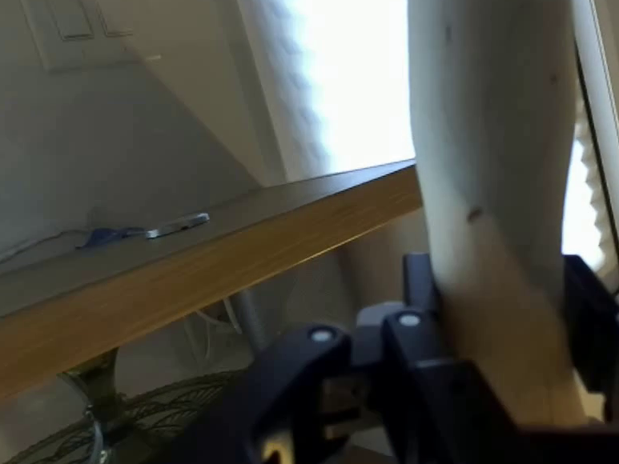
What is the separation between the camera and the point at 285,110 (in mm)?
794

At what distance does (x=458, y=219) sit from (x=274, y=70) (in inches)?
27.32

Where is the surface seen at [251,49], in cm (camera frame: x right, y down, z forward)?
(-7.3, -23.7, 76.8)

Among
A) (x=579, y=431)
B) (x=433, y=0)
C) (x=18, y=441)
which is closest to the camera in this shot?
(x=579, y=431)

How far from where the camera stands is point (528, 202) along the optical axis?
0.125 meters

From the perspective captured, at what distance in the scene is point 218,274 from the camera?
0.376m

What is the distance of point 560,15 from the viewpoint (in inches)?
4.54

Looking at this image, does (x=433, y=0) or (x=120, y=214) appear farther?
(x=120, y=214)

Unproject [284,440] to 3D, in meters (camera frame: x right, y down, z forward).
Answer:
(-0.004, 0.035, 0.101)

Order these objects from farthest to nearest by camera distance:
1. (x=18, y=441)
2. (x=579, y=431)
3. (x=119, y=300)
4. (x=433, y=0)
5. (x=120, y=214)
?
(x=120, y=214)
(x=18, y=441)
(x=119, y=300)
(x=433, y=0)
(x=579, y=431)

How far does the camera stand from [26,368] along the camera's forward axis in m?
0.316

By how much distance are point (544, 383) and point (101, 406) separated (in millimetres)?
377

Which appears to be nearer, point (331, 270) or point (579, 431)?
point (579, 431)

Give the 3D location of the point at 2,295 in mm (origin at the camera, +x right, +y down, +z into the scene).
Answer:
(-193, 40, 402)

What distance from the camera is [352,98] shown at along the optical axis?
2.881 feet

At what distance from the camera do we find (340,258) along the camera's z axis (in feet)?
2.127

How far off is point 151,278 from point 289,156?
464 mm

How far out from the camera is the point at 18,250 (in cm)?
60.3

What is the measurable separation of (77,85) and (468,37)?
0.604 m

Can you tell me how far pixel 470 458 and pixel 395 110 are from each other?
893 millimetres

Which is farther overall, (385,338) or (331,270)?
(331,270)

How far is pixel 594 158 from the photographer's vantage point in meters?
1.500

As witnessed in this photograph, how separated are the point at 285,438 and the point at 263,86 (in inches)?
28.02
